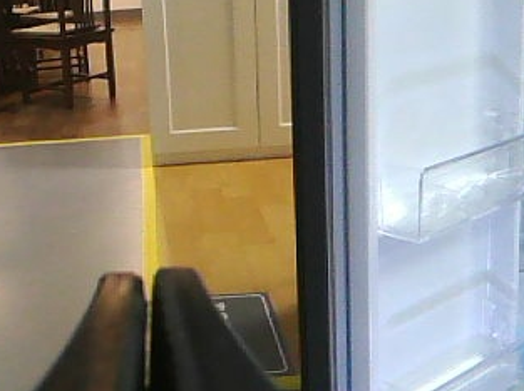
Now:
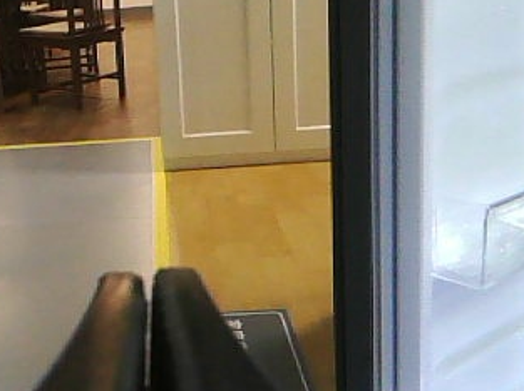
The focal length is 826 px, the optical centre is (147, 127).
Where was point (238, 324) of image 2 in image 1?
[222, 307]
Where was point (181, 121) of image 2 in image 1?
[169, 118]
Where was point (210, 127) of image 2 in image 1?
[197, 124]
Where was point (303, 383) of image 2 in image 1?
[282, 358]
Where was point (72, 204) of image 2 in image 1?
[64, 198]
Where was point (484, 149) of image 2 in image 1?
[425, 126]
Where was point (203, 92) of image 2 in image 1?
[190, 90]
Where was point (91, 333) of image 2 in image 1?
on the gripper
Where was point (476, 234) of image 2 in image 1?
[413, 194]
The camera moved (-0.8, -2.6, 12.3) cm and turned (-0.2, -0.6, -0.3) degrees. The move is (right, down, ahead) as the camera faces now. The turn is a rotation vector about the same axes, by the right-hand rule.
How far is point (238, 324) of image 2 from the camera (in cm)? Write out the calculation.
Same point in image 1: (222, 307)
Lens distortion: small
Without the rotation = (222, 307) rotated by (0.2, 0.6, 0.3) degrees = (230, 305)
Shift in y = 305 − 324 = -19 px
Pixels from centre = 305 − 127 = 178 px
Depth = (focal length × move down − pixels from centre × move ahead) ÷ shift = (826 × (-2.6) − 178 × 12.3) ÷ (-19) = (-2147.6 − 2189.4) ÷ (-19) = -4337 ÷ (-19) = 228.3 cm
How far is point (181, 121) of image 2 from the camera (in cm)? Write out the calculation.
Same point in image 1: (169, 118)
Lens distortion: small
Without the rotation = (169, 118) rotated by (0.2, 0.6, 0.3) degrees = (178, 115)
Shift in y = 115 − 121 = -6 px, too small to triangulate
Depth by eye ≈ 382.6 cm
